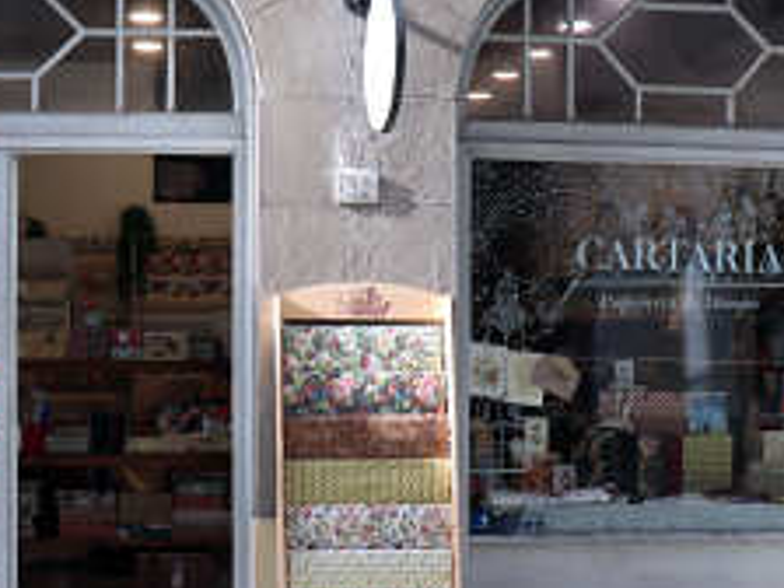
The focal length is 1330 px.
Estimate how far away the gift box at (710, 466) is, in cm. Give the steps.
Endpoints: (707, 434), (707, 491)
Physical span ≈ 31.2 cm
Span in the image = 491 - 434 = 57 px
Distance = focal length * physical span / span in the image = 1330 * 31.2 / 57 = 728.0 cm
